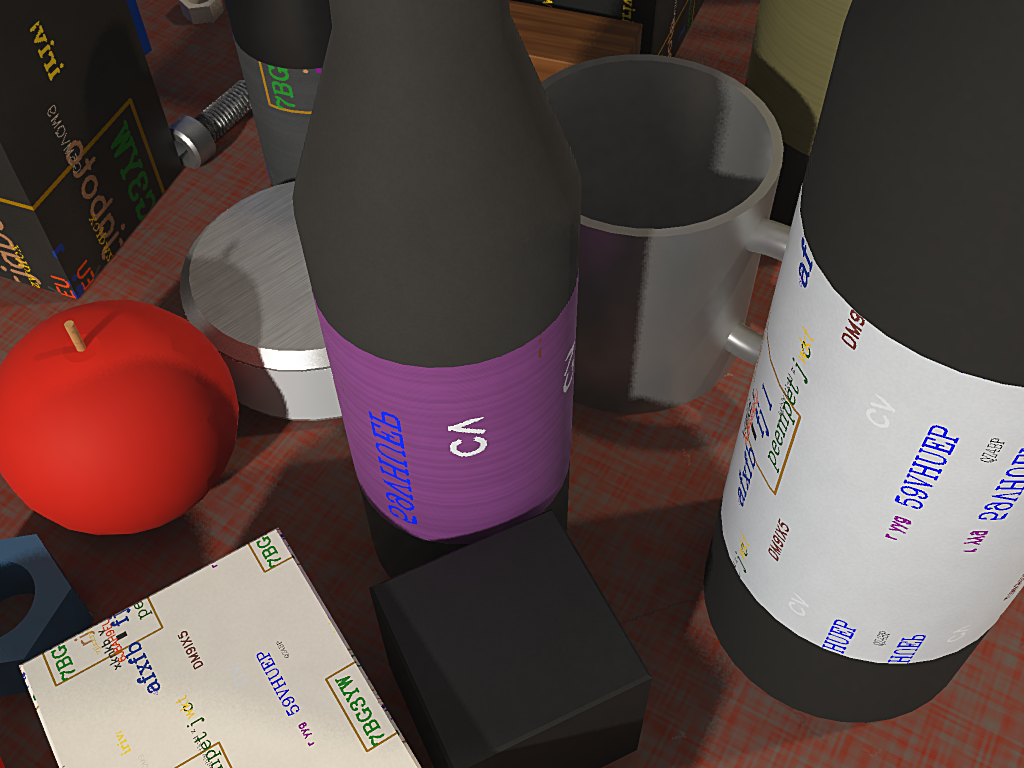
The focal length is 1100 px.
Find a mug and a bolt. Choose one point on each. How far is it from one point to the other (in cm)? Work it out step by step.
Mug: pixel (661, 176), depth ~ 38.0 cm
Bolt: pixel (209, 126), depth ~ 43.5 cm
Difference across the image ~ 17.4 cm
Depth difference = 43.5 - 38.0 = 5.5 cm
Total distance = sqrt(difference across the image**2 + depth difference**2) = sqrt(17.4**2 + 5.5**2) = 18.2 cm
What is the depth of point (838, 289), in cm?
19.3
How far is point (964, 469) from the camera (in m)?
0.20
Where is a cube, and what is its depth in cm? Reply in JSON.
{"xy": [513, 654], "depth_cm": 25.9}
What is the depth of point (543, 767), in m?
0.27
